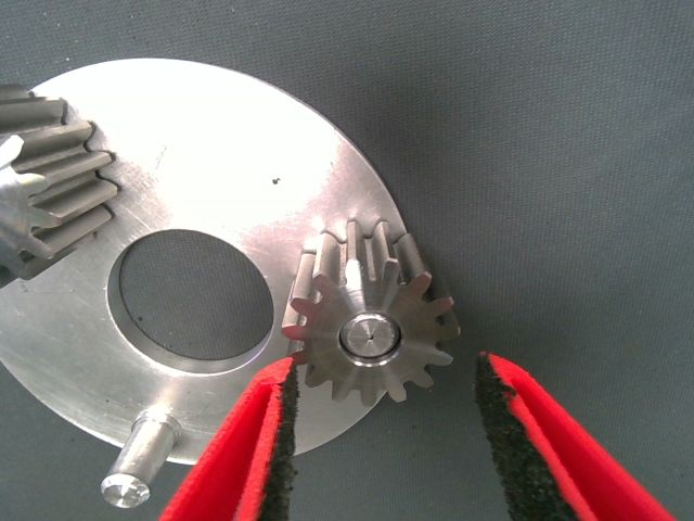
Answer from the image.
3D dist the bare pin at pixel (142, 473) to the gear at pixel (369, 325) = 9 centimeters.
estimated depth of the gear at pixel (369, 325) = 10 centimeters.
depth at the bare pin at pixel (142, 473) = 12 centimeters.
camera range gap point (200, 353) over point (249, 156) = 3 centimeters.
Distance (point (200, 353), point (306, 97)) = 9 centimeters.
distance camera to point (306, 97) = 11 centimeters.
